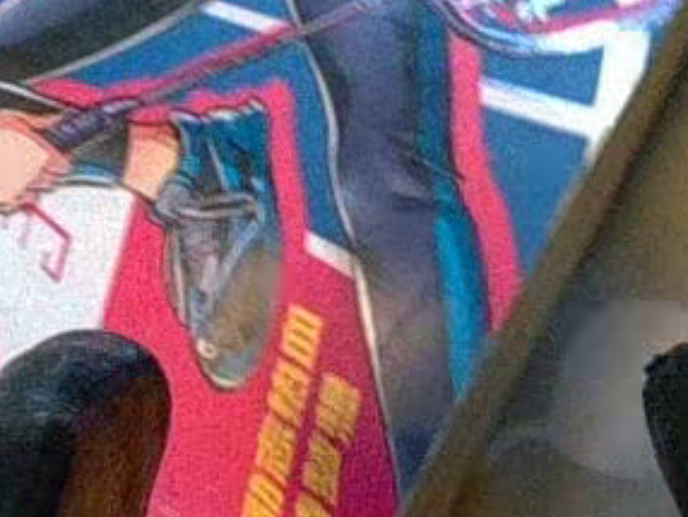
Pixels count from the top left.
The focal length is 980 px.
Input: distance camera the point at (475, 434)
Output: 10.5 cm
Input: Depth reading at the point at (537, 174)?
Output: 10.4 cm
Input: I'd like the distance from the camera to the point at (566, 128).
Output: 10.4 cm
Input: Give the depth of the point at (624, 174) relative to the camera.
Output: 10.5 cm
Input: I'd like the distance from the camera to the point at (592, 272).
Output: 10.6 cm
Input: How far from the camera would you say the point at (294, 486) is?
Output: 11.0 cm
